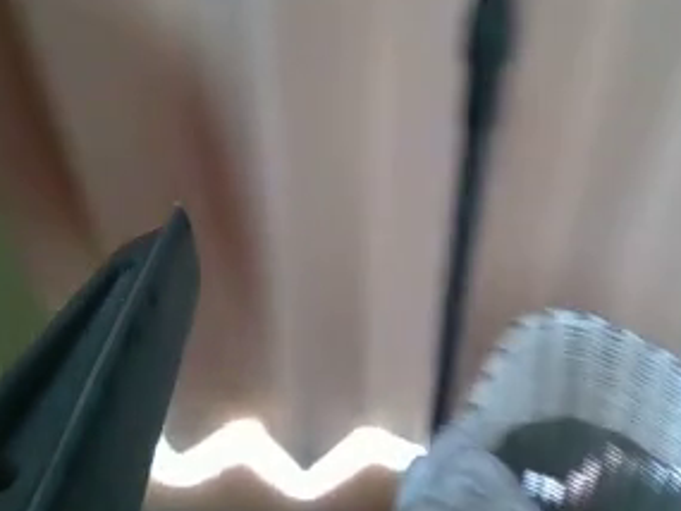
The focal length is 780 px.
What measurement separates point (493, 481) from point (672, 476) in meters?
0.356

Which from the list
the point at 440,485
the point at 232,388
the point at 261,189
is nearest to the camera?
the point at 440,485

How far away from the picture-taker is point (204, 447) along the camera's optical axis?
1.115m

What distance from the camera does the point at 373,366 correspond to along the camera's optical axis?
41.91 inches

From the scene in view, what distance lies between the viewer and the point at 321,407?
1130mm

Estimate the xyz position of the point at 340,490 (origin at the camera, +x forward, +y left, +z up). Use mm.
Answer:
(1075, -3, -328)

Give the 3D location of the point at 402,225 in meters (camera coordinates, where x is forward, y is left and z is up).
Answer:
(0.868, -0.073, 0.033)

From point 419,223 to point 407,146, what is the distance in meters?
0.109

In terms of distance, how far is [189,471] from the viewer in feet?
3.583

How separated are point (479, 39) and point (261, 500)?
70.9 cm

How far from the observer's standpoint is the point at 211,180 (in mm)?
826

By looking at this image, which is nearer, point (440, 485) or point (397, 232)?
point (440, 485)

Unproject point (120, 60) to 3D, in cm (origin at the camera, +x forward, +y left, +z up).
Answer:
(72.1, 19.2, 17.3)

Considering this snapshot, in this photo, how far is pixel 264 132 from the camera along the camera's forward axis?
789 mm

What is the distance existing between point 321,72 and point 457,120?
0.143 m

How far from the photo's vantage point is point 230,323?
3.269 ft

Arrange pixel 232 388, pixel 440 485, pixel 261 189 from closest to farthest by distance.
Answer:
pixel 440 485 → pixel 261 189 → pixel 232 388

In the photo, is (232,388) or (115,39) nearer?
(115,39)

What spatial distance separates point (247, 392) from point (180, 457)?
0.136 metres

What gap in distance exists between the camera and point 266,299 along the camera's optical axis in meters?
0.971

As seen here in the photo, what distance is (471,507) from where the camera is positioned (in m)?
0.538

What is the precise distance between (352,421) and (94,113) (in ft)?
1.943
